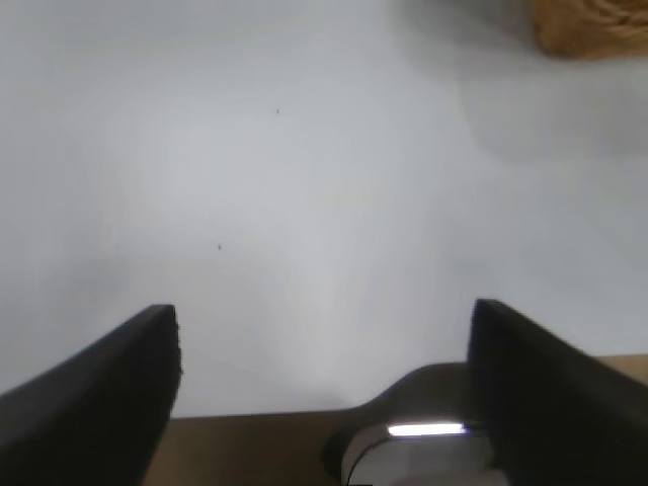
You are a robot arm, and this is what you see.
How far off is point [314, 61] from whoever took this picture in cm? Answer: Looks like 33.3 centimetres.
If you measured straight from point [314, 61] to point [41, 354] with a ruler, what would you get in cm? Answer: It's about 24.1 centimetres.
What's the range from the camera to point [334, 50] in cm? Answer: 33.4 centimetres from the camera.
